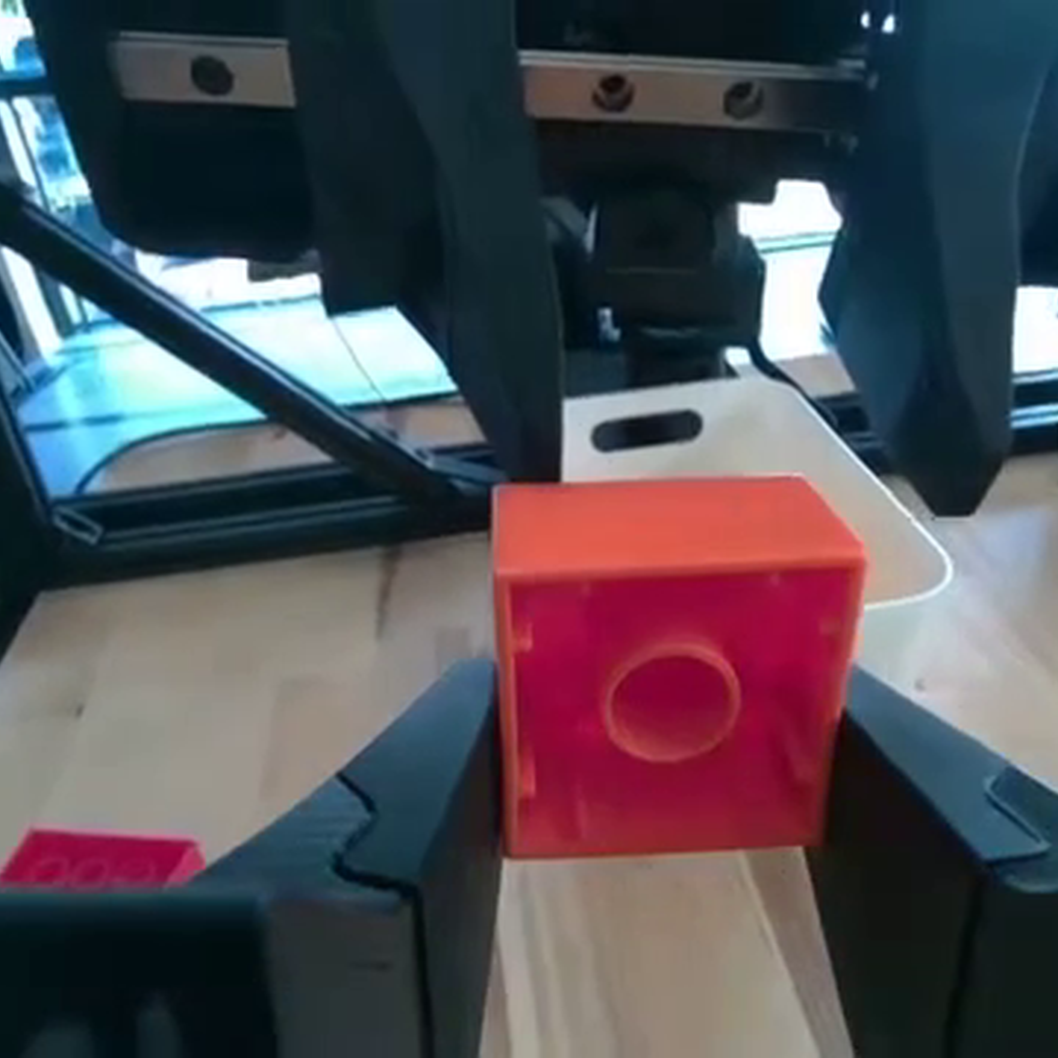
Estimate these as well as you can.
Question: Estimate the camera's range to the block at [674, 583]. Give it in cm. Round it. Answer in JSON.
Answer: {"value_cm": 8}

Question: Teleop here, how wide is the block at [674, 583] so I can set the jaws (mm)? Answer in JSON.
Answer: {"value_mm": 31}

